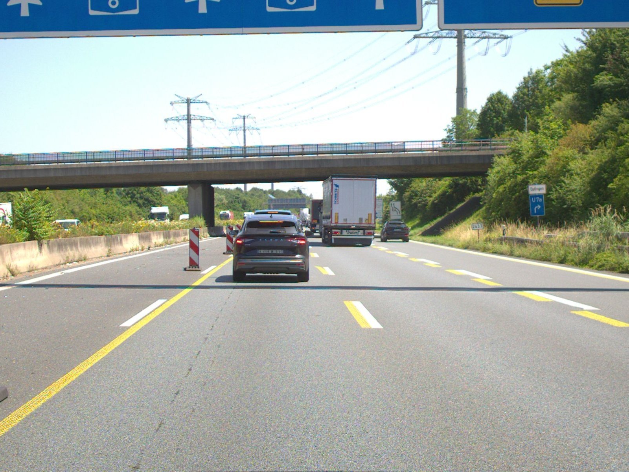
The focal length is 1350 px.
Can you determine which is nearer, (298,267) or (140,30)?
(140,30)

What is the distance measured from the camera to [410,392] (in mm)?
11745

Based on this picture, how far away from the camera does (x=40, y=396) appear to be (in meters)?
11.2

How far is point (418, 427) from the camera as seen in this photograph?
32.0 ft

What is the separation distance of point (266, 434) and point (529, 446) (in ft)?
6.01

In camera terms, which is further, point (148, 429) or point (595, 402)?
point (595, 402)

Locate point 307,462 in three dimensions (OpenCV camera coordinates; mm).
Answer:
(-45, 1403, 8392)

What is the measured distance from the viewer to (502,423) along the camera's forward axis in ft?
33.2

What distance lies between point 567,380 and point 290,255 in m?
18.3

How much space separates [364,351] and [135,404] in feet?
16.3

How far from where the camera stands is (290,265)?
30.9 m

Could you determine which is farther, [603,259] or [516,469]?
[603,259]

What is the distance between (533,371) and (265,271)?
17776 mm

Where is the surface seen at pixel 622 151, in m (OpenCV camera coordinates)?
(14.73, -4.01, 64.64)

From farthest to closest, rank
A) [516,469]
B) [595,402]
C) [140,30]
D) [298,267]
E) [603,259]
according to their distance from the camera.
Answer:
[603,259] → [298,267] → [140,30] → [595,402] → [516,469]

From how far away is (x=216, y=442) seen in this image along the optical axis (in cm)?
916

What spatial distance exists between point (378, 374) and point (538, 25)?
1695 centimetres

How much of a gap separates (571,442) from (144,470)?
10.1 ft

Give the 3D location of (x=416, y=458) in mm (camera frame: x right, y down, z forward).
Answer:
(644, 1398, 8533)

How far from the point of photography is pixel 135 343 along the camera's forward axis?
53.2ft

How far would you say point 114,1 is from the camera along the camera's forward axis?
2841 cm

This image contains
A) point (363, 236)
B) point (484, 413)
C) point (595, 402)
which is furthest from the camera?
point (363, 236)

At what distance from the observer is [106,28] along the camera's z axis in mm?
28407
